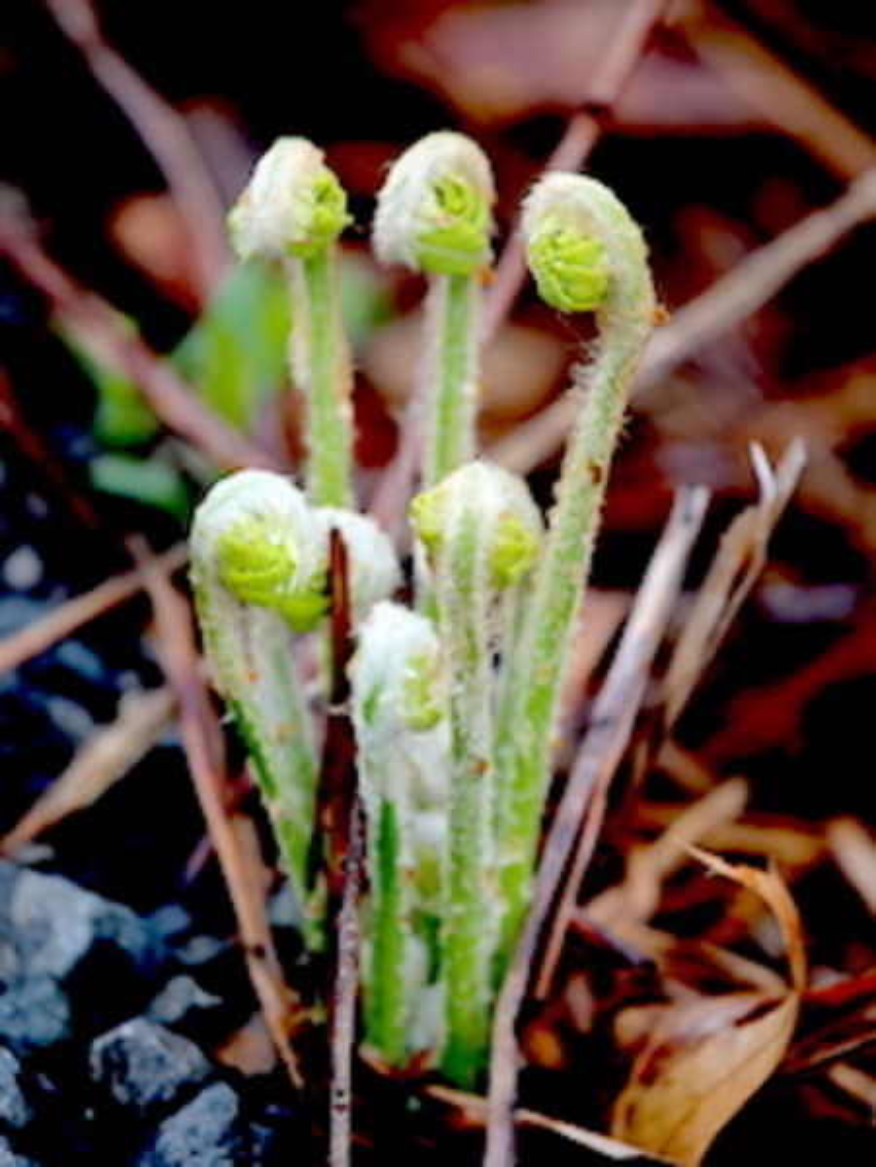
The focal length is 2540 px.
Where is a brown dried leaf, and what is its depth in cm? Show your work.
Position in the image: (713, 1045)
Edges: (658, 1154), (787, 889)
Size in pixels = √((787 − 658)² + (1154 − 889)²) = 295 px
Real size ≈ 3.9 cm
Depth = focal length × real size ÷ size in pixels = 2540 × 3.9 ÷ 295 = 33.6 cm
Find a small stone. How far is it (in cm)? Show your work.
Position in the image: (146, 1064)
Edges: (92, 1060), (209, 1070)
Size in pixels = √((209 − 92)² + (1070 − 1060)²) = 117 px
Real size ≈ 1.5 cm
Depth = focal length × real size ÷ size in pixels = 2540 × 1.5 ÷ 117 = 32.6 cm
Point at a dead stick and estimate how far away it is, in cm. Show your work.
Position in the image: (219, 808)
Edges: (133, 543), (296, 1088)
Size in pixels = √((296 − 133)² + (1088 − 543)²) = 569 px
Real size ≈ 8.5 cm
Depth = focal length × real size ÷ size in pixels = 2540 × 8.5 ÷ 569 = 37.9 cm
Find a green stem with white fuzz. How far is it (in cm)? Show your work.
Position in the image: (538, 666)
Edges: (503, 969), (602, 187)
Size in pixels = √((602 − 503)² + (969 − 187)²) = 788 px
Real size ≈ 9.9 cm
Depth = focal length × real size ÷ size in pixels = 2540 × 9.9 ÷ 788 = 31.9 cm
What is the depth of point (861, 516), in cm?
44.7
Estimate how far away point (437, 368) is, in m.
0.348
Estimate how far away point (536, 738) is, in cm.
33.2
